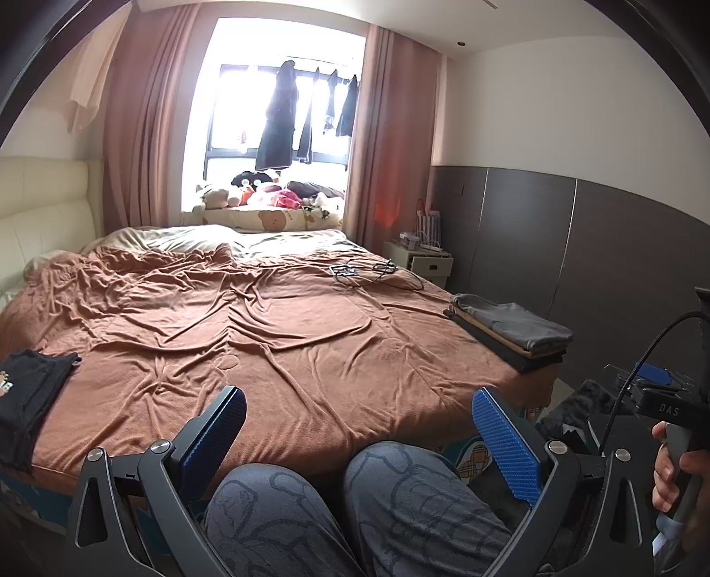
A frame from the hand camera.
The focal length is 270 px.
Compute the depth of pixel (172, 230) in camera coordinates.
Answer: Around 126 cm
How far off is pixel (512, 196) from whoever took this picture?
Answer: Around 149 cm
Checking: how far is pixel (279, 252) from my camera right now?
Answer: Around 135 cm
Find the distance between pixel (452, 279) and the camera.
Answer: Around 207 cm
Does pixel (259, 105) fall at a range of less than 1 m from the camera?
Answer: No
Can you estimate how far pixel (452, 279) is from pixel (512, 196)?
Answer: Around 82 cm
